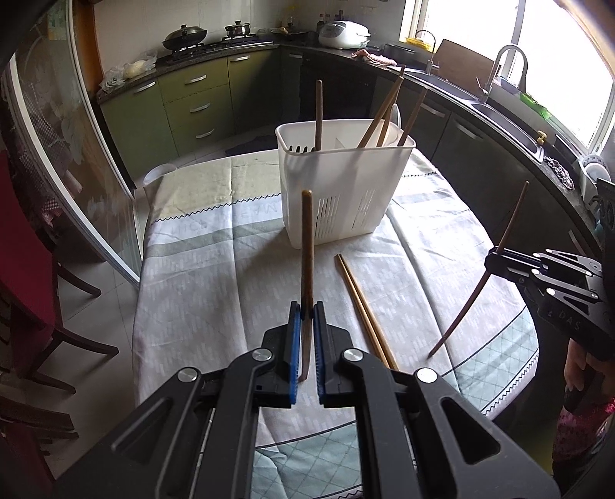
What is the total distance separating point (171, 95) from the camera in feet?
3.552

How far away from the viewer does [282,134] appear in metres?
0.226

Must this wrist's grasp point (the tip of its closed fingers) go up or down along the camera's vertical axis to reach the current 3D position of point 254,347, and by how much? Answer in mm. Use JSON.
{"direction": "down", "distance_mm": 75}

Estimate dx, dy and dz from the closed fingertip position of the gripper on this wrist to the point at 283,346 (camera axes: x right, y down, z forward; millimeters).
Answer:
(-8, 3, -43)

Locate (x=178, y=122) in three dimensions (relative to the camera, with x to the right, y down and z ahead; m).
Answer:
(-0.867, -0.885, 1.275)

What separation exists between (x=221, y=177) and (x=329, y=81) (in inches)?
44.14

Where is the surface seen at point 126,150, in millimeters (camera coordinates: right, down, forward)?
(-1212, -686, 1152)

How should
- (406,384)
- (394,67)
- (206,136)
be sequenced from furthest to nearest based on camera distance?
(206,136), (394,67), (406,384)

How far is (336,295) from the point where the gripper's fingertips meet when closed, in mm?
169

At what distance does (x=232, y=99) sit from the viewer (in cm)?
138.2

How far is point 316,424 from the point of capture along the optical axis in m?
0.206

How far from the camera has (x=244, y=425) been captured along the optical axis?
0.049 m

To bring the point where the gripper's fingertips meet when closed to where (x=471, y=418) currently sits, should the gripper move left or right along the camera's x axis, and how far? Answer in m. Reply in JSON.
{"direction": "right", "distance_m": 0.050}

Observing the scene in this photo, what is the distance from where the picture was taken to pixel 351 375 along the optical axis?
0.073 m

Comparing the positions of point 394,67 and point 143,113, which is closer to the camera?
point 394,67

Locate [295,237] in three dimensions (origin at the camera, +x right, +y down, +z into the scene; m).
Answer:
(-0.013, -0.019, 0.304)

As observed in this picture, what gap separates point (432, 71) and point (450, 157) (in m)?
0.699

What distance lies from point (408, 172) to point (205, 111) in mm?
1512

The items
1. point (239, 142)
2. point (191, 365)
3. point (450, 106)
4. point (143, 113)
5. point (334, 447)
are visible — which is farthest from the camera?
point (239, 142)

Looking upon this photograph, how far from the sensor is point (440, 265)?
1.060 ft

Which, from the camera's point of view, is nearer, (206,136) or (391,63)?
(391,63)

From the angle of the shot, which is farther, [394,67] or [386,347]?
[394,67]

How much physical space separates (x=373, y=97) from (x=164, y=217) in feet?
3.546

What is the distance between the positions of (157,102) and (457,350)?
69.59 inches

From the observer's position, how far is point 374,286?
302mm

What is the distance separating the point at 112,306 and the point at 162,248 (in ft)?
3.510

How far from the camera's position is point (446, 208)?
15.60 inches
